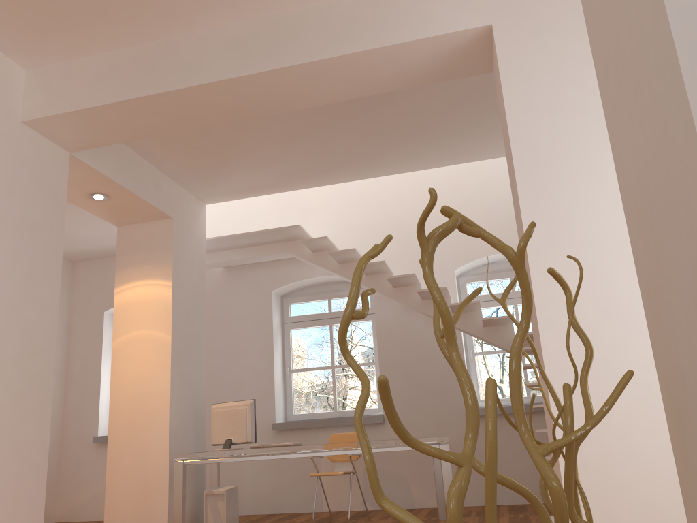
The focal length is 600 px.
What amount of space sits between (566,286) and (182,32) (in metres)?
3.65

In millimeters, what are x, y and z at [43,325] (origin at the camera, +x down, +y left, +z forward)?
(434, 2060, 4074)

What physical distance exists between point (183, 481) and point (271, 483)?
2.32 m

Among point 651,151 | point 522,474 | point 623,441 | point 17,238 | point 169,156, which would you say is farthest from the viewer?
point 522,474

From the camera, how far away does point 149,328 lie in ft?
18.9

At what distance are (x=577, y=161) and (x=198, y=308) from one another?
431 cm

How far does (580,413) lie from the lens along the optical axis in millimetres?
2805

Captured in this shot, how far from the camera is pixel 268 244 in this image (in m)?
7.07

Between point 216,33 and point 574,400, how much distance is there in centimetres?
305

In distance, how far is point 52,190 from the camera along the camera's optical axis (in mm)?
4331

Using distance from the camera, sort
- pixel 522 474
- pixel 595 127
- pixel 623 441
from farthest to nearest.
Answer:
pixel 522 474
pixel 595 127
pixel 623 441

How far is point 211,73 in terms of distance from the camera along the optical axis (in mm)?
3823

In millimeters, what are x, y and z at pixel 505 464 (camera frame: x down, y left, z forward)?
(2177, -1681, 6467)

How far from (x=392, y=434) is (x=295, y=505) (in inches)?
54.6

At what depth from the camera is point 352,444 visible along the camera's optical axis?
192 inches

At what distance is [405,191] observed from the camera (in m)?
7.55

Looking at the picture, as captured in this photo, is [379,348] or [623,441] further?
[379,348]

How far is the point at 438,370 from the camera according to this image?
689 cm

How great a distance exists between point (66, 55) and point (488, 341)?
455 cm

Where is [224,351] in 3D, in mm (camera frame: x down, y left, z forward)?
(1125, 1562, 7588)

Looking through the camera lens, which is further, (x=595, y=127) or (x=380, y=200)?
(x=380, y=200)

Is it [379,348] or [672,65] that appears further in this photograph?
[379,348]

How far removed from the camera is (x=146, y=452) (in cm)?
545
